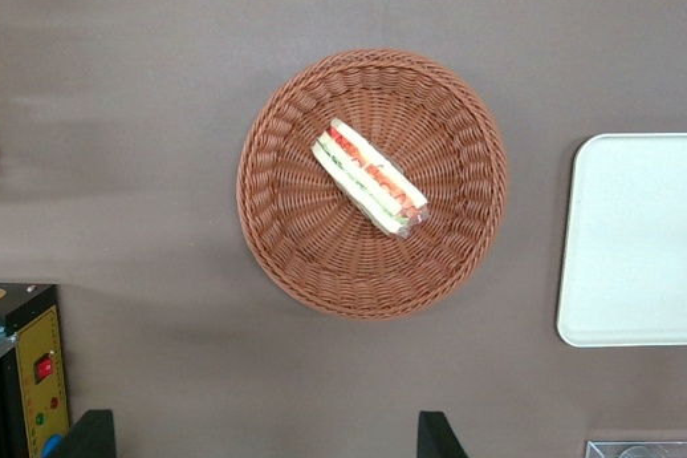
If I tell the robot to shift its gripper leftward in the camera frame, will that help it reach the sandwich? no
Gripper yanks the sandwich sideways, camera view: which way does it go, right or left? left
